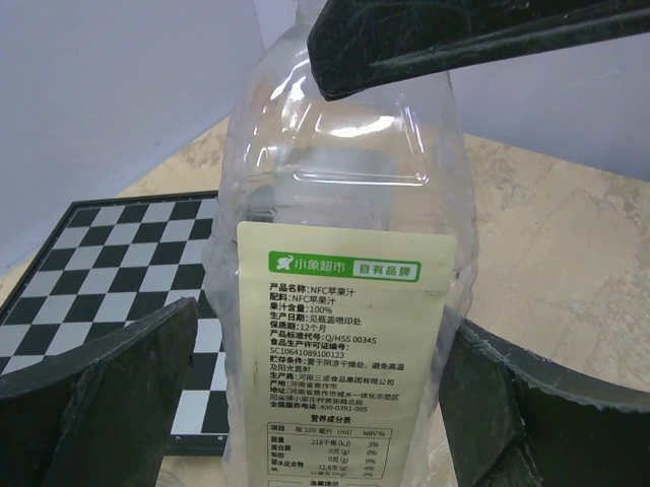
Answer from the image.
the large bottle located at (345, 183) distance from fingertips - 0.06 meters
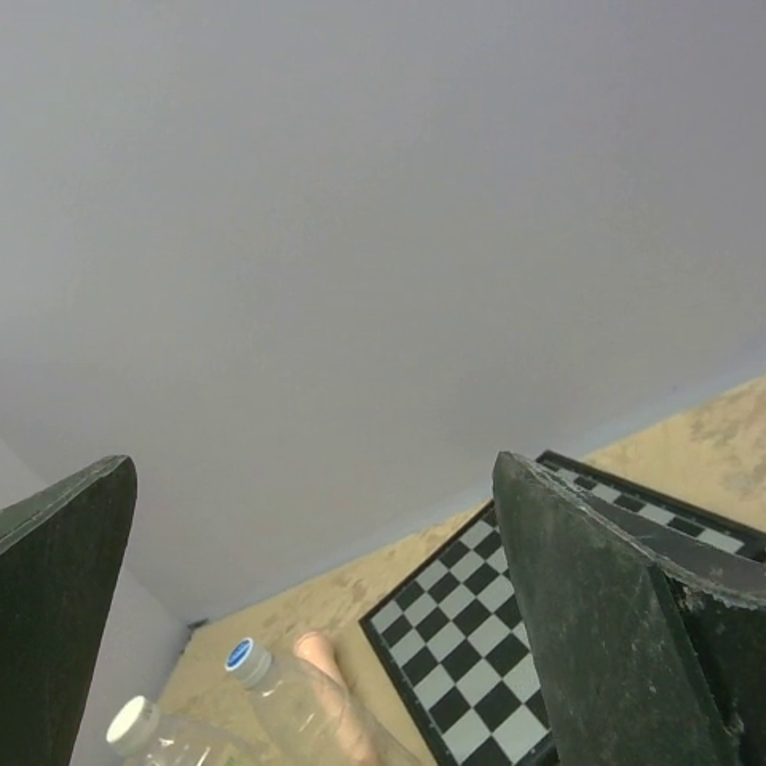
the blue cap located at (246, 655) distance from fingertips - 0.37 meters
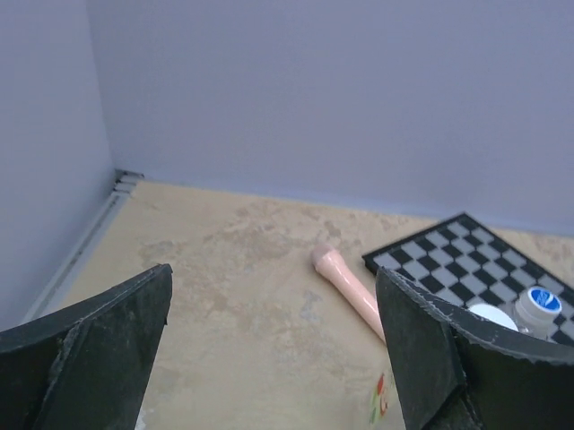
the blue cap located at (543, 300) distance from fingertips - 0.30 meters
